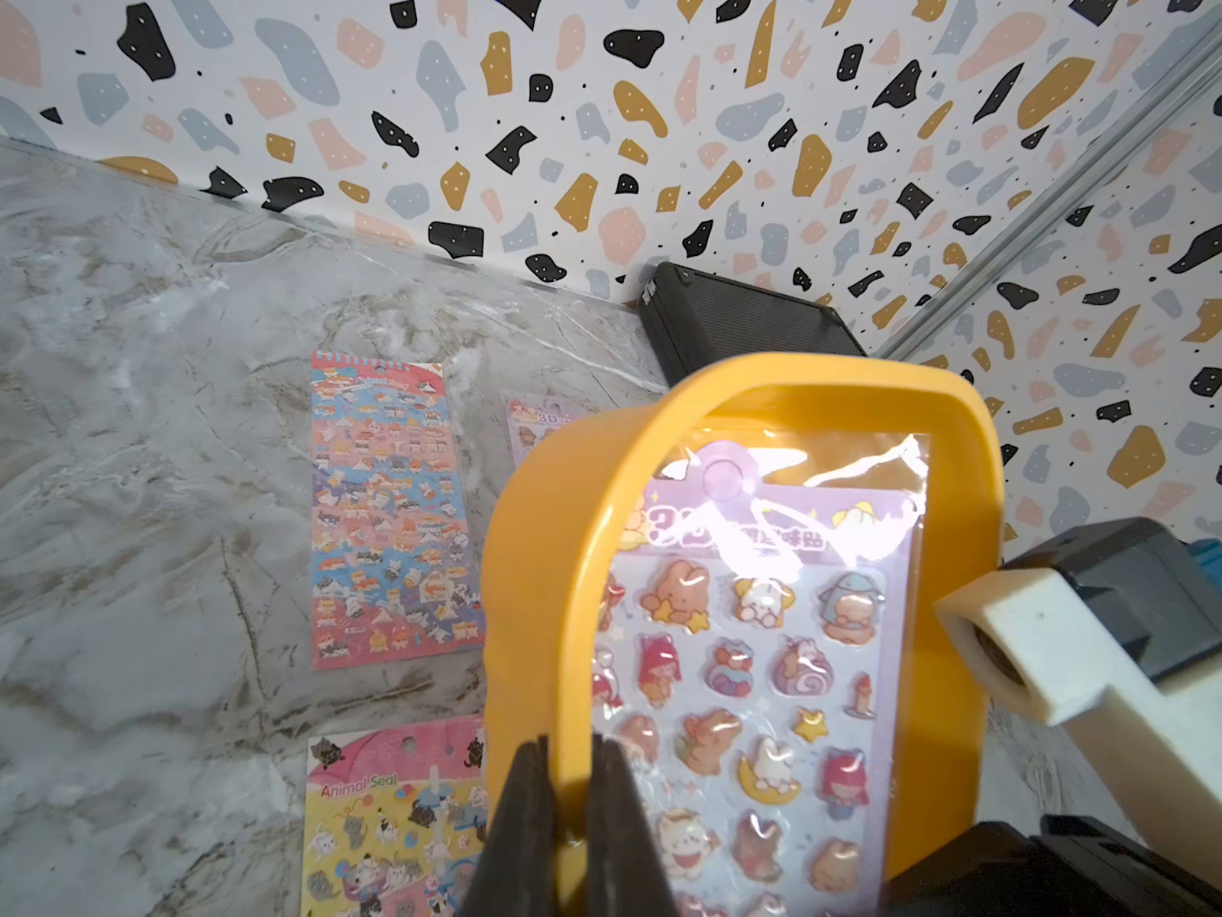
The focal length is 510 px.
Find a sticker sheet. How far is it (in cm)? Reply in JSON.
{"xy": [394, 594], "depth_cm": 29.9}
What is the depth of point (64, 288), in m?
0.317
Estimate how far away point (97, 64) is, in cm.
35.9
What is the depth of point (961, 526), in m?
0.155
